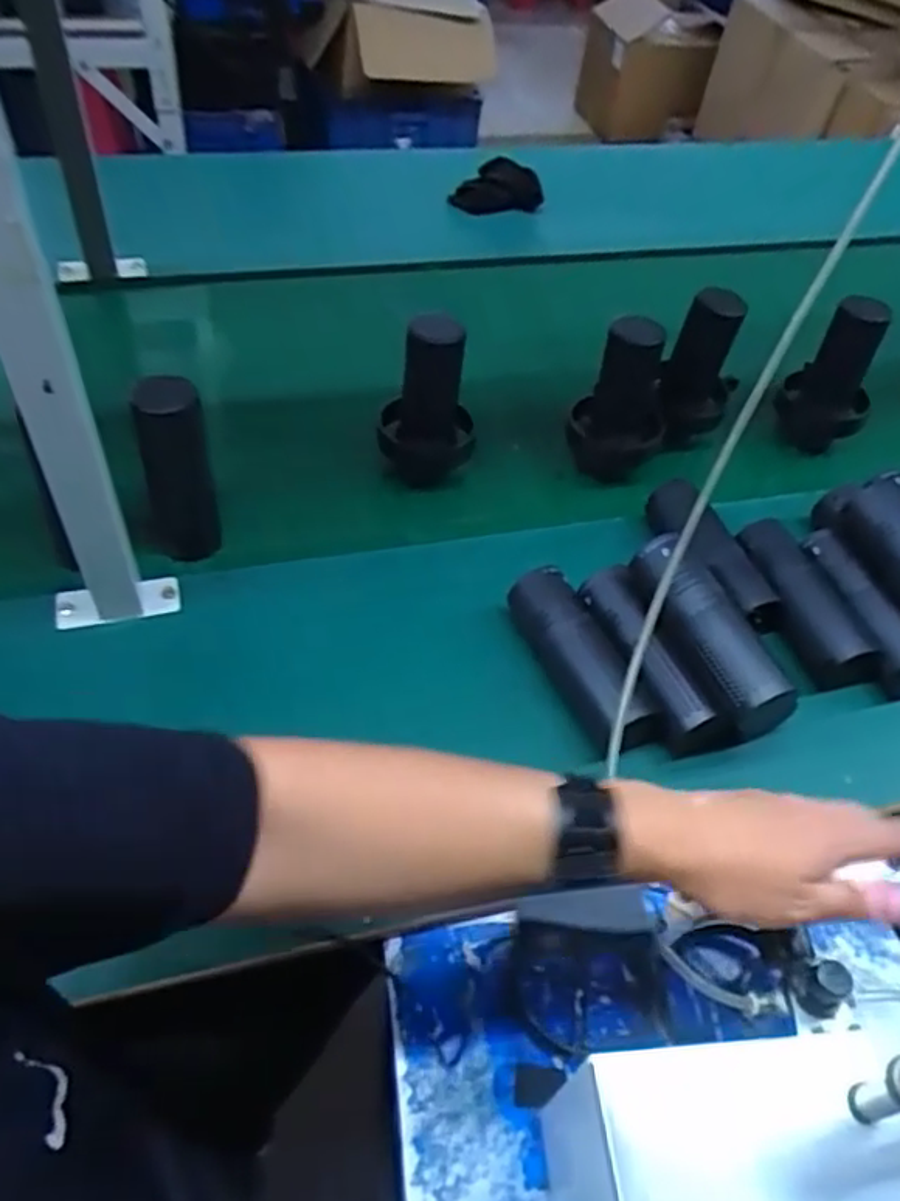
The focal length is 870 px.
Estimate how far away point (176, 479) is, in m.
0.720
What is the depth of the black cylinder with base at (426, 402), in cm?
83.9
